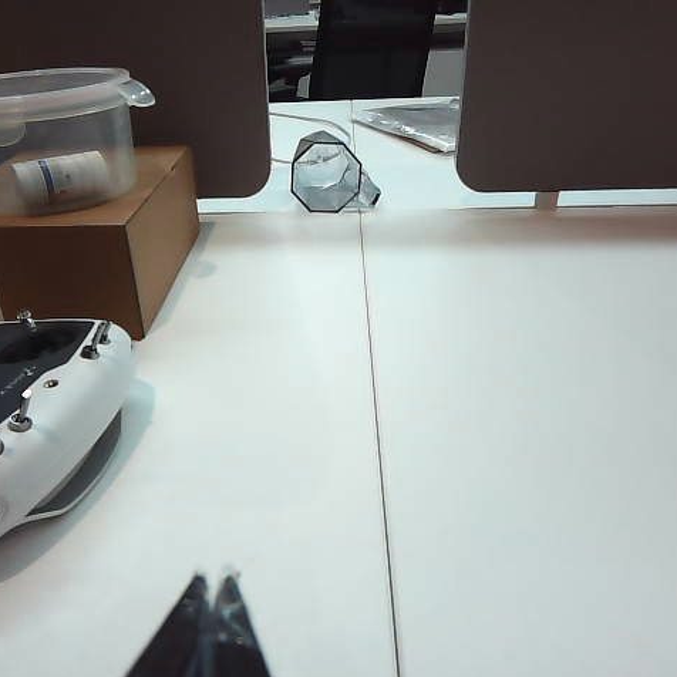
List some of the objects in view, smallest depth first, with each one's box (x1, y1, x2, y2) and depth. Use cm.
1. clear plastic bag: [353, 98, 459, 154], 101.5 cm
2. black office chair: [309, 0, 437, 100], 239.6 cm

